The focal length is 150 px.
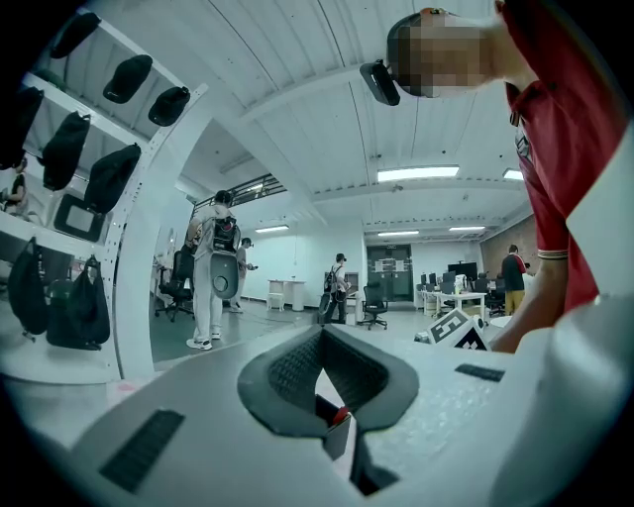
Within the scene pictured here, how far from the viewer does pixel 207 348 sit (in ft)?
3.808

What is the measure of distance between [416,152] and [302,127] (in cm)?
173.0

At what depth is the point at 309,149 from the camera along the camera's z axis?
2.014 meters

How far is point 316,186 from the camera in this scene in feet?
9.684

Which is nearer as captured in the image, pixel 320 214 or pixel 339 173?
pixel 339 173

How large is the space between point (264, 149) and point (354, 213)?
2820mm

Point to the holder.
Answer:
(334, 443)

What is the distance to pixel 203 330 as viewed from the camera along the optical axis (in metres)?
1.196

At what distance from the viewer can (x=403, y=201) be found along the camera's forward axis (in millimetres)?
3158

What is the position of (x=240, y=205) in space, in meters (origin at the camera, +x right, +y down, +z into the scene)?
(-2.204, -1.343, 3.902)

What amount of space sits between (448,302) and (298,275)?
4.448 meters

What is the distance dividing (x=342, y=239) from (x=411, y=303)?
3.672 meters

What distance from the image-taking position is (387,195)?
3.022 m

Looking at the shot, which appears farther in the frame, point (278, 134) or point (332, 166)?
point (332, 166)

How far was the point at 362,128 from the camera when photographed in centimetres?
158.7

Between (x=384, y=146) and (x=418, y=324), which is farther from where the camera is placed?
(x=418, y=324)

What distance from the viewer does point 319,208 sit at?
360.7 cm

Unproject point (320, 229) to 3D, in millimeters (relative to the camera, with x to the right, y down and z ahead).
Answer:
(87, -669, 4276)
